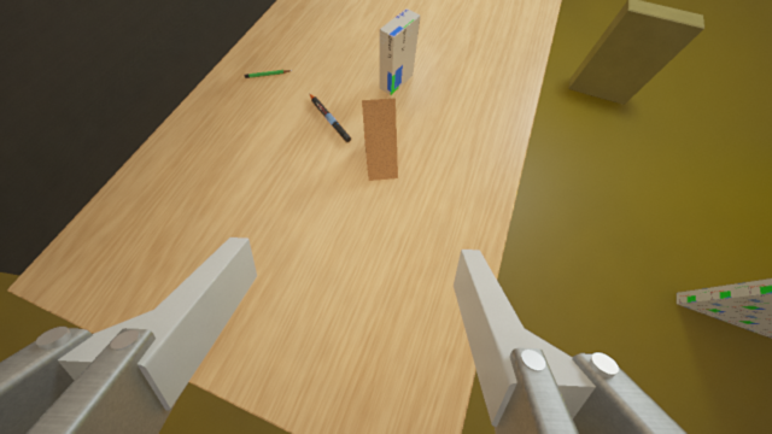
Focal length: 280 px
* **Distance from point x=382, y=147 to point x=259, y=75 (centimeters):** 30 cm
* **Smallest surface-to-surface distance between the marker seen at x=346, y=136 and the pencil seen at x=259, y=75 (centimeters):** 7 cm
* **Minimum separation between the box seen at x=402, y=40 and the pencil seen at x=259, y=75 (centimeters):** 17 cm
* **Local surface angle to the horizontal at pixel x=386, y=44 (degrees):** 90°
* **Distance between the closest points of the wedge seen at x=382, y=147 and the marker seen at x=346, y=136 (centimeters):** 2 cm
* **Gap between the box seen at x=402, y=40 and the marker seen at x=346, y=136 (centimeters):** 11 cm
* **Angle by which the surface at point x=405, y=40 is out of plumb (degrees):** 0°
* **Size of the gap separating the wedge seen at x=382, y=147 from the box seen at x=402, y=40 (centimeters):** 10 cm
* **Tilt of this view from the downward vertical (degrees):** 24°
